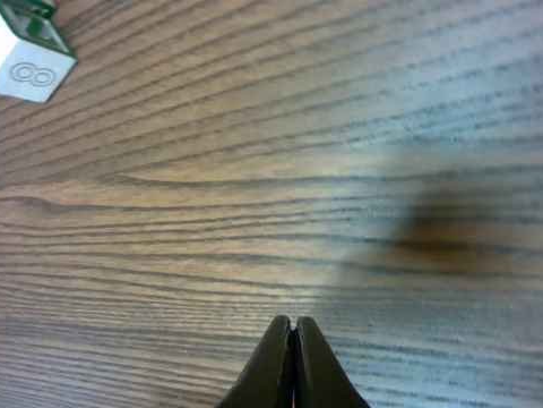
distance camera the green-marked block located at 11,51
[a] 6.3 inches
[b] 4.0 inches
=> a
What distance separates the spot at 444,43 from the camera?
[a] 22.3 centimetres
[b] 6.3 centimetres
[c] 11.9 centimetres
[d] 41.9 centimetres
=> c
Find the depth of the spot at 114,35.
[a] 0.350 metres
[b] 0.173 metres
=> b
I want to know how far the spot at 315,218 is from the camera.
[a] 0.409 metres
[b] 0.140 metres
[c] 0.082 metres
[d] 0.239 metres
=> b
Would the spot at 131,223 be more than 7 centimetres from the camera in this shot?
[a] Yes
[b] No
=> a
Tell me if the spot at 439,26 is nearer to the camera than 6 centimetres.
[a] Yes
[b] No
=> b
